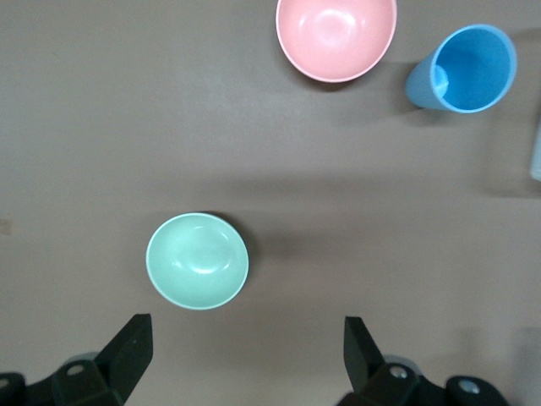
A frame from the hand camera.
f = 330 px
(1) depth of the spot at pixel 283,320
Use inches. Leave out the unit.
Solution: 19.9
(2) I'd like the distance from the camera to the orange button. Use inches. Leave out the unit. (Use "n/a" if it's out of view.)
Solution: n/a
(3) From the camera, how far is the green bowl in inches? Leave out the unit. (Use "n/a" if it's out of view.)
Solution: 18.8
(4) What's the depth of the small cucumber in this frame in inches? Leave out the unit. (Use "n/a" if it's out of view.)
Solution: n/a
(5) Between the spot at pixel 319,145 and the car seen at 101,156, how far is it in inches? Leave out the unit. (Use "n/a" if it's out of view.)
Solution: n/a
